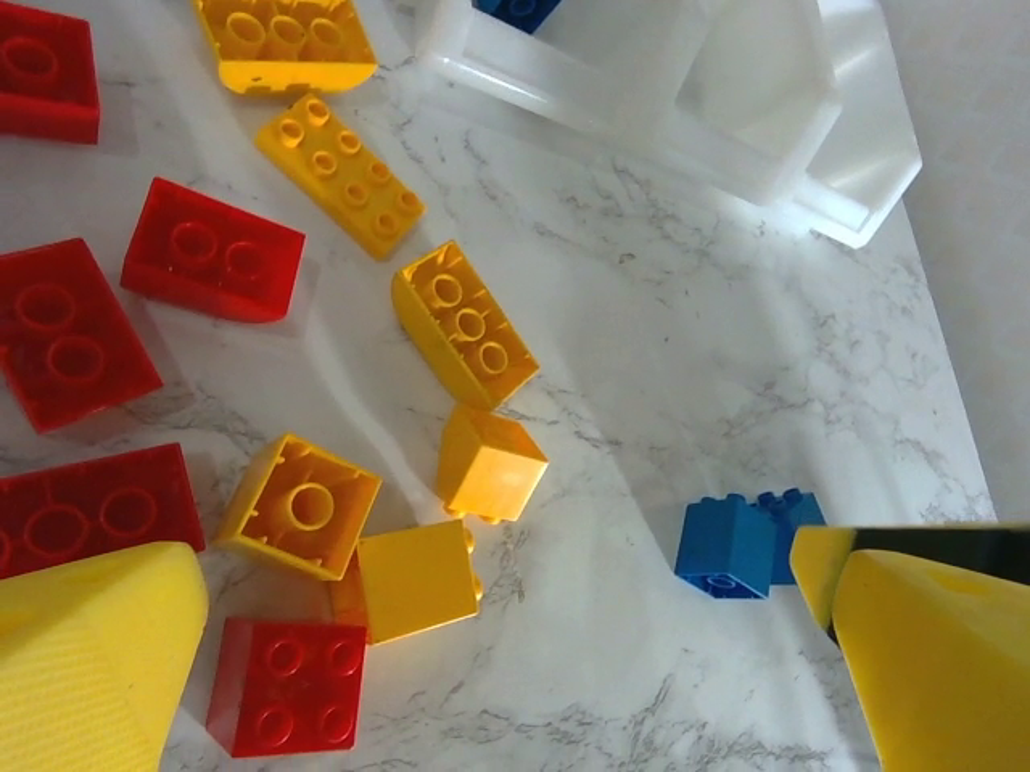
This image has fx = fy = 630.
Scanning the photo from top to bottom, do you reach the yellow lego at column 313, row 148 after the blue lego at column 728, row 542?
A) yes
B) no
B

A vertical line sweeps across the photo from right to left. Which does it reach last, the blue lego at column 728, row 542 or the yellow lego at column 313, row 148?
A) the yellow lego
B) the blue lego
A

Choose true or false: the yellow lego at column 313, row 148 is to the left of the blue lego at column 728, row 542.
A) true
B) false
A

If pixels are streamed from the bottom row upward, does the yellow lego at column 313, row 148 arrive before the blue lego at column 728, row 542?
A) no
B) yes
A

Which side edge of the image, left or right, would the long red lego at column 205, row 256 reach first if pushed sideways along the shortest route out?
A) right
B) left
B

